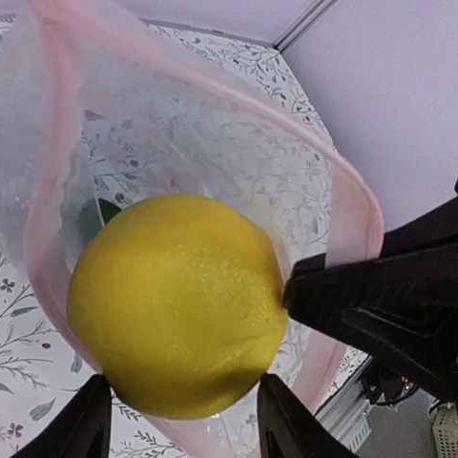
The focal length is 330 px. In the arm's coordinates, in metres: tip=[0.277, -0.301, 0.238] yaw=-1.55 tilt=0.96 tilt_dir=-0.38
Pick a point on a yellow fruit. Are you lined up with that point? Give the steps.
Yellow fruit: at (175, 307)
Where the gripper would land, going straight down: (184, 389)
Gap right in the picture ≈ -0.012 m
Gap up in the picture ≈ 0.023 m
Picture right, in the arm's axes = (cos(yaw), sin(yaw)) = (cos(-1.55), sin(-1.55)) = (0.021, -1.000)
Picture up, in the arm's axes = (-sin(yaw), cos(yaw)) = (1.000, 0.021)
Move = gap right * picture right + gap up * picture up = -0.012 * (0.021, -1.000) + 0.023 * (1.000, 0.021) = (0.023, 0.012) m
New position = tip + move = (0.277, -0.301) + (0.023, 0.012) = (0.300, -0.289) m
Distance to move = sqrt(0.023^2 + 0.012^2) = 0.026 m
Lined up (within 0.02 m)? 0.026 >= 0.02, so no
